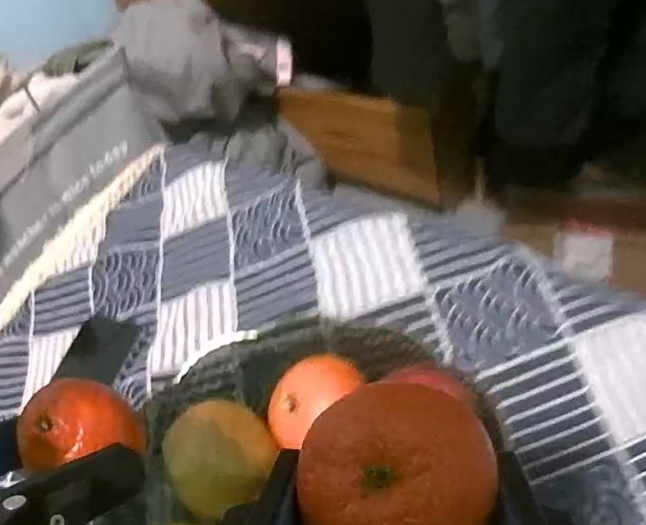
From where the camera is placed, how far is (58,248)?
0.484 metres

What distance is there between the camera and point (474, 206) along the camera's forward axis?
2.887 feet

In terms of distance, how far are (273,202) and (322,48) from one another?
2.054 feet

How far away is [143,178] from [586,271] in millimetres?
552

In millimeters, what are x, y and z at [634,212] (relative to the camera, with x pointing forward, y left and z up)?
(613, -429, 85)

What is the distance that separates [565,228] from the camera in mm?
635

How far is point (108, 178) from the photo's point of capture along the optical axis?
54.9 cm

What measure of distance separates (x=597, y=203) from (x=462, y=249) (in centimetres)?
43.4

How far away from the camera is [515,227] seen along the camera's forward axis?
0.668 m

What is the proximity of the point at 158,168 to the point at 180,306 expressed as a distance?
0.192 m

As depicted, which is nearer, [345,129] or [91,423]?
[91,423]

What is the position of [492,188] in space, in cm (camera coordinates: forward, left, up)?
(82.7, -28.5, 13.3)

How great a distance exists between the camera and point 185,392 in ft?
1.044

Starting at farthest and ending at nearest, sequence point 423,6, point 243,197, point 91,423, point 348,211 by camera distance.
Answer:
point 423,6
point 243,197
point 348,211
point 91,423

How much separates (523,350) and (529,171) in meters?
0.522

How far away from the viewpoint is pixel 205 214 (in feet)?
1.497

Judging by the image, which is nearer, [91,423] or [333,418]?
[333,418]

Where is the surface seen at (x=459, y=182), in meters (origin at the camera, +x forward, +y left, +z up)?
(0.851, -0.232, 0.143)

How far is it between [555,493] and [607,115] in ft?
1.585

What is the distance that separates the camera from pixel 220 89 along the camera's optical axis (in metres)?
0.759

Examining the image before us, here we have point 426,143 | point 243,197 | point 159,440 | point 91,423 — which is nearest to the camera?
point 91,423

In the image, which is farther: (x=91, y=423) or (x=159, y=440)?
(x=159, y=440)

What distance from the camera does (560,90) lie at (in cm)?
44.1
